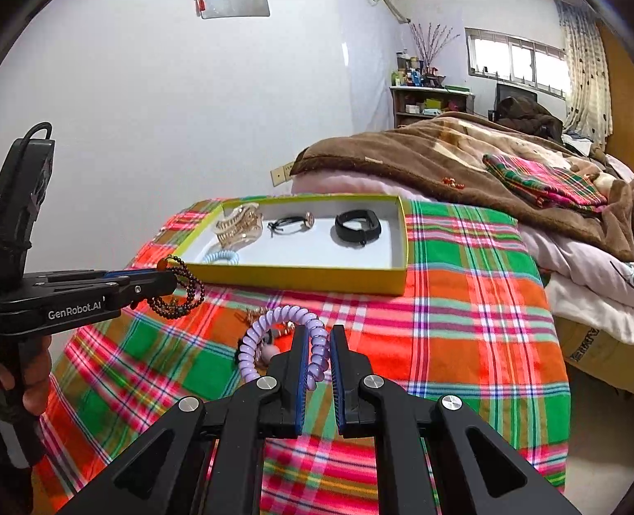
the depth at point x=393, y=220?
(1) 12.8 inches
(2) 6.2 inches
(1) 12.8 inches
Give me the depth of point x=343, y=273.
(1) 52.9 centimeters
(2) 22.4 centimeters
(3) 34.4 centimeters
(2) 22.4 centimeters
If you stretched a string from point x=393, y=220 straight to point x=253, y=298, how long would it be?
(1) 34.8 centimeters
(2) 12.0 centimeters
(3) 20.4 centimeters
(3) 20.4 centimeters
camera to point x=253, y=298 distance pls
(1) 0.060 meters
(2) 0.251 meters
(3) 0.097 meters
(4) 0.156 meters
(2) 0.251 meters
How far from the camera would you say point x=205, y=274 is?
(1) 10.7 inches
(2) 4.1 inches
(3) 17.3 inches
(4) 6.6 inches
(1) 10.7 inches
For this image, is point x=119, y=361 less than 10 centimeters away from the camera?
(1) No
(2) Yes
(1) No
